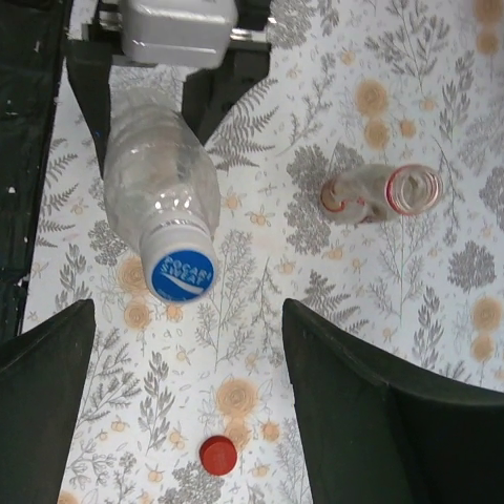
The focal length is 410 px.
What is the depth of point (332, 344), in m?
0.100
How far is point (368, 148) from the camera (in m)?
0.462
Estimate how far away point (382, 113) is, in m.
0.463
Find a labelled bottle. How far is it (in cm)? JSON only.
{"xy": [162, 186], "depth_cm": 18.4}
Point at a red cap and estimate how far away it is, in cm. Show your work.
Pixel: (217, 450)
Opposite edges: (218, 436), (218, 475)
Size in the image = 475 − 436 = 39 px
True size ≈ 4.1 cm
Distance = focal length × true size ÷ size in the image = 410 × 4.1 ÷ 39 = 43.1 cm
